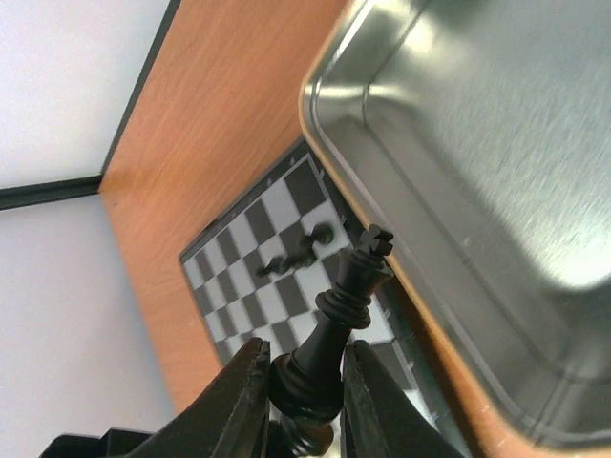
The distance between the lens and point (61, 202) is 70.2 centimeters.
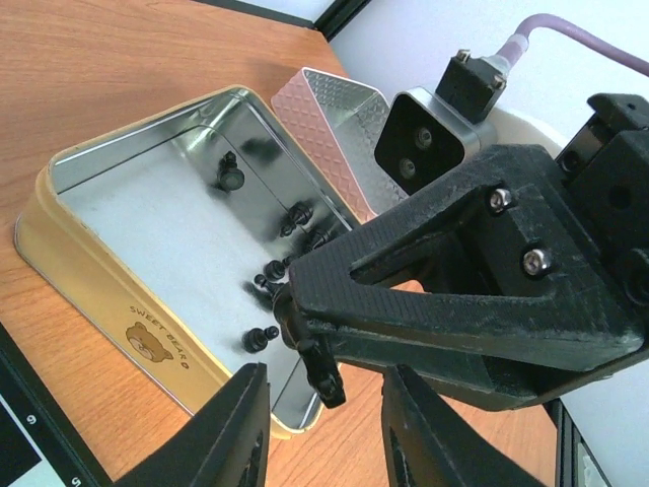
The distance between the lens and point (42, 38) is 25.7 centimeters.
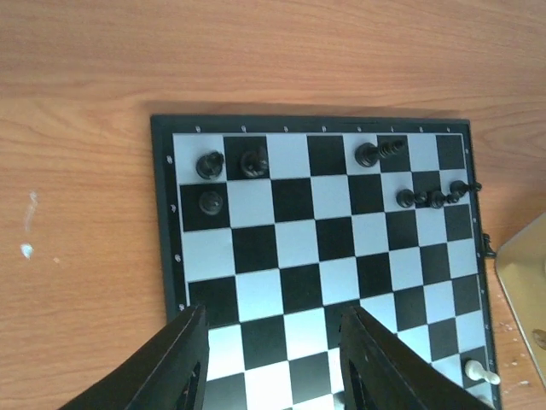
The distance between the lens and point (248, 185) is 23.2 centimeters.
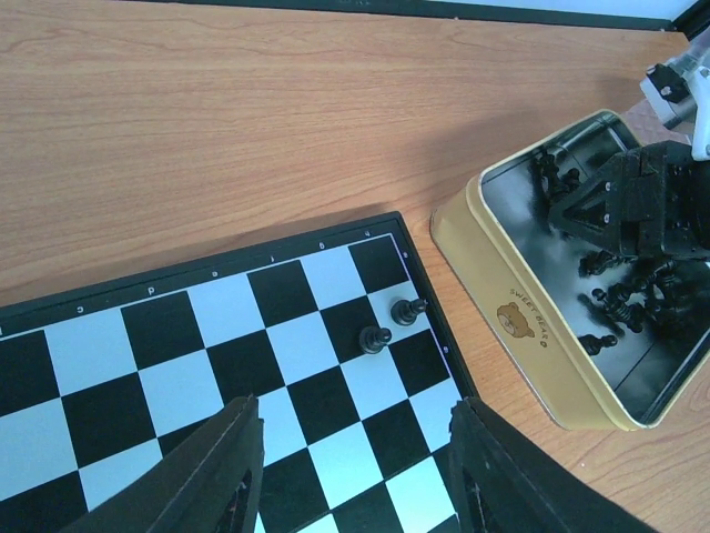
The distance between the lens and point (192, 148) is 26.6 centimeters.
